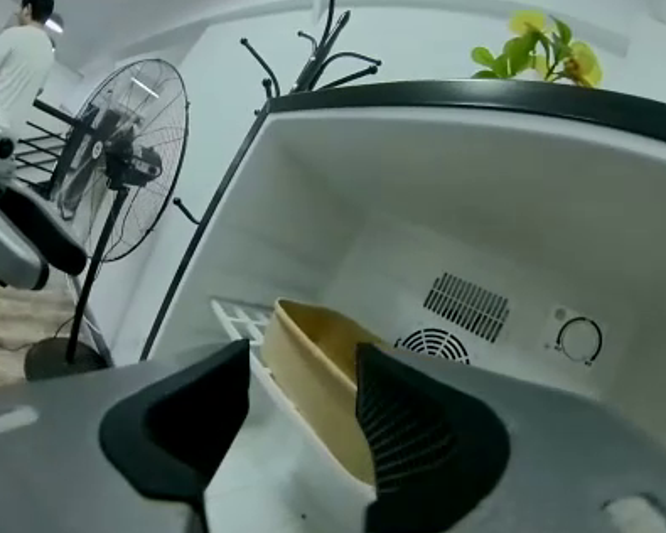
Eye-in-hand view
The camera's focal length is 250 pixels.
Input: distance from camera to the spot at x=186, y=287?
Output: That's 0.228 metres.
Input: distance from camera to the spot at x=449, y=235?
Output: That's 0.274 metres.
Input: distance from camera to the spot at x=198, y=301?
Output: That's 0.241 metres.
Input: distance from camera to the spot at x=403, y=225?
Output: That's 0.315 metres.
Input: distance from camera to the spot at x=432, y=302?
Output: That's 0.288 metres.
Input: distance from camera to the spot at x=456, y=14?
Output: That's 0.597 metres.
